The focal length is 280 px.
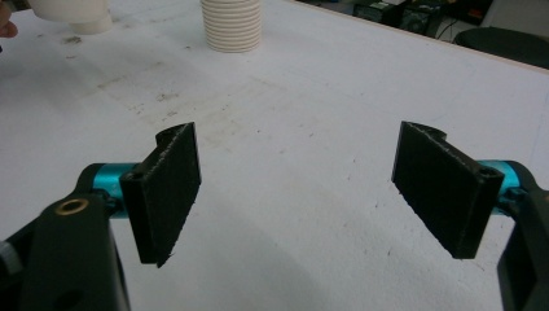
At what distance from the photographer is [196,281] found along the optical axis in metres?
0.149

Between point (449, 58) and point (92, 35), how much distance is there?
0.473 m

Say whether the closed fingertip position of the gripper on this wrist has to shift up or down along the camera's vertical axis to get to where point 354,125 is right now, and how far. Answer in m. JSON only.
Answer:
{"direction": "up", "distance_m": 0.033}

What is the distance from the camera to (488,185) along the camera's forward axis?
71 mm

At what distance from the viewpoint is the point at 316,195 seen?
192mm

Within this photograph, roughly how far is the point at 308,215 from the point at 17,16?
546 mm

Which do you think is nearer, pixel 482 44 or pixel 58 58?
pixel 58 58

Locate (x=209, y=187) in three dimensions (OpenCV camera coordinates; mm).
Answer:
(-45, 22, 195)

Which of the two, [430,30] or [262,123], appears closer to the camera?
[262,123]

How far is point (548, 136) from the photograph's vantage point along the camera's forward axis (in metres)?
0.242

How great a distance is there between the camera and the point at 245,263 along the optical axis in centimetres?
15.7

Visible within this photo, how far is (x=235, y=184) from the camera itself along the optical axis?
0.648ft

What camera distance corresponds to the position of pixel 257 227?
173 mm

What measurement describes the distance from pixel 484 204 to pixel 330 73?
266 millimetres

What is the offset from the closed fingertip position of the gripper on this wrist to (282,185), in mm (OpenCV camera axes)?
(-3, 15, 85)

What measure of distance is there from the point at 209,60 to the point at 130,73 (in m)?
0.089

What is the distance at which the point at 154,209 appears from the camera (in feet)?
0.239

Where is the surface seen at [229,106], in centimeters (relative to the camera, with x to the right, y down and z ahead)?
(-4.2, -4.5, 26.5)

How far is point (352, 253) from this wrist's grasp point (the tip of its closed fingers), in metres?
0.080

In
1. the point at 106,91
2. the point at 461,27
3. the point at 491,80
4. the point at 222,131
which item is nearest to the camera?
the point at 222,131

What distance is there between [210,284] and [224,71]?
0.765 ft

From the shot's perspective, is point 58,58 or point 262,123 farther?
point 58,58

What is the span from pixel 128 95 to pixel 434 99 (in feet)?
1.003

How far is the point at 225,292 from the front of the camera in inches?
5.74

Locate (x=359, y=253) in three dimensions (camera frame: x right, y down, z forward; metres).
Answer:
(0.049, 0.057, 0.162)

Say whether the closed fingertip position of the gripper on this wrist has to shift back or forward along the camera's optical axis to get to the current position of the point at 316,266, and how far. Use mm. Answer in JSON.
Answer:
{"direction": "forward", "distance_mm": 44}

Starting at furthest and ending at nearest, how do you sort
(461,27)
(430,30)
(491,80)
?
(461,27) → (430,30) → (491,80)
